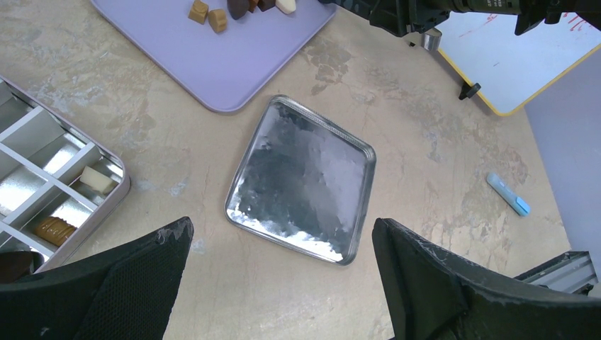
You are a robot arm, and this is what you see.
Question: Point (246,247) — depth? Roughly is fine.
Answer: Approx. 36cm

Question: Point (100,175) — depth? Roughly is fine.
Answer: Approx. 28cm

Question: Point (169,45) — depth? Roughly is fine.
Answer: Approx. 37cm

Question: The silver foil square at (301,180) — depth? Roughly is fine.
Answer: Approx. 41cm

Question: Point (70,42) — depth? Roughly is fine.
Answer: Approx. 33cm

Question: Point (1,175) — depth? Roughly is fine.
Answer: Approx. 27cm

